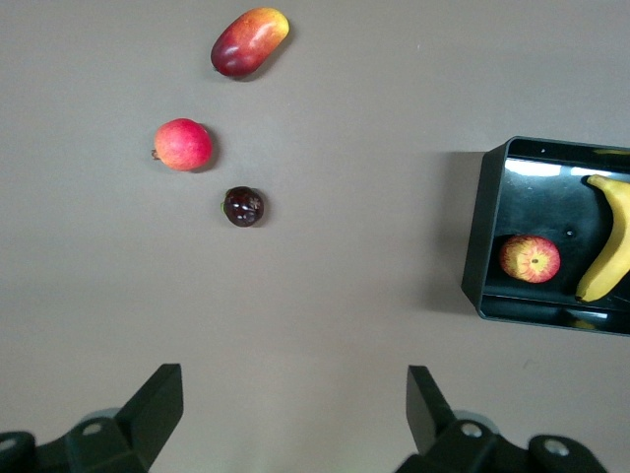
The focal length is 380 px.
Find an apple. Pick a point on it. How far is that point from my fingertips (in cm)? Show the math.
Where the fingertips would meet: at (294, 385), depth ~ 16.4 cm
Apple: at (529, 259), depth ~ 53.2 cm
Ahead = object depth - fingertip depth = 53.2 - 16.4 = 36.8 cm
Right of the fingertips ~ 30.6 cm
Down from the fingertips ~ -3.6 cm
Total distance = sqrt(ahead**2 + right**2 + down**2) = sqrt(36.8**2 + 30.6**2 + (-3.6)**2) = 48.0 cm
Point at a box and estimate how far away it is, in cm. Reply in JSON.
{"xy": [476, 246], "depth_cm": 55.1}
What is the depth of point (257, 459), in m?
0.68
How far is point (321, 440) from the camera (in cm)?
66.2
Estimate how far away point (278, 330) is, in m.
0.64
